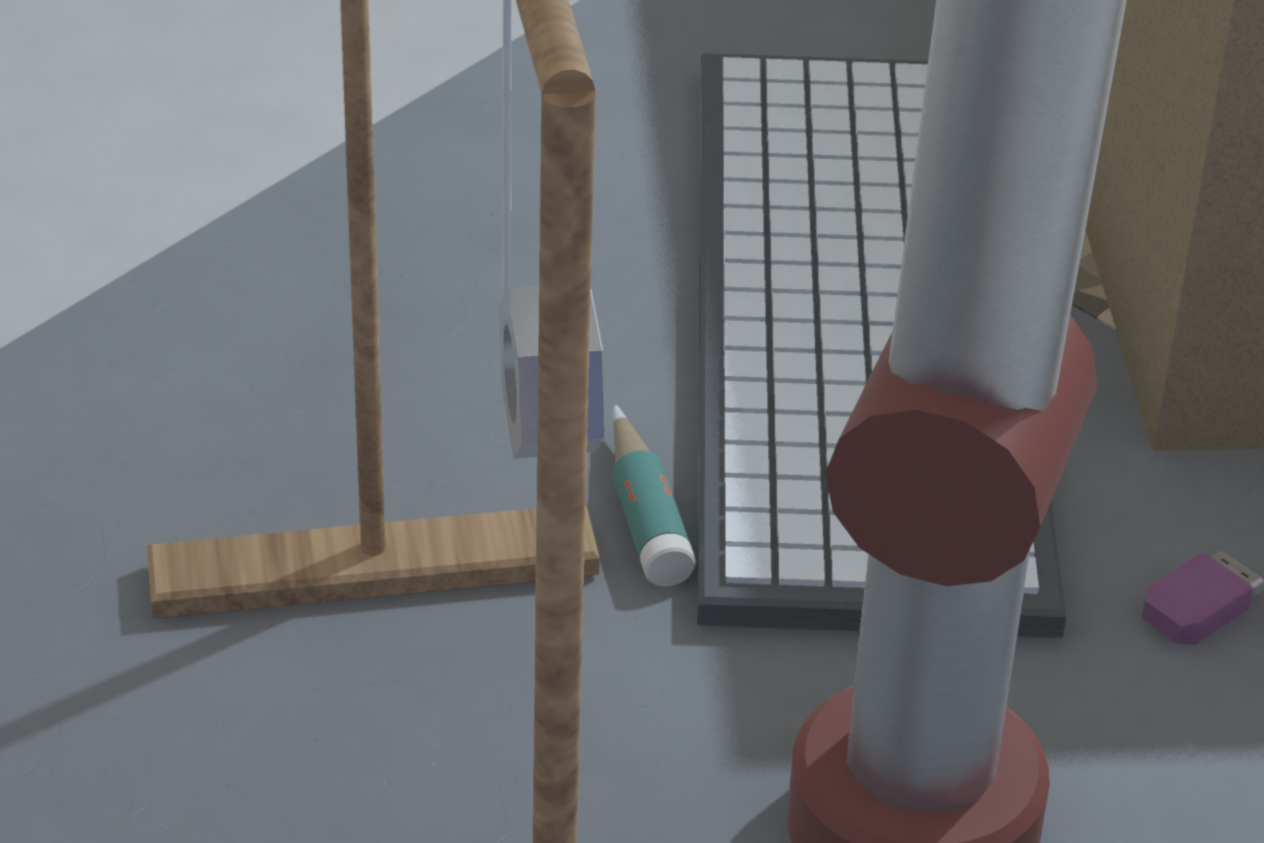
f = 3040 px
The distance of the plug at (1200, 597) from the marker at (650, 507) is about 8 inches.
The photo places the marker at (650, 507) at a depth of 43 inches.
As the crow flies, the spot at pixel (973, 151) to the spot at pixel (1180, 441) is 15 inches.
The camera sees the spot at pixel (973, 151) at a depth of 32 inches.
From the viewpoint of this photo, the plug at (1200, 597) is 43 inches away.
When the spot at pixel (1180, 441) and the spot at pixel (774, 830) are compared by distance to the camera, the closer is the spot at pixel (774, 830).
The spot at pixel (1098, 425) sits 46 inches from the camera.
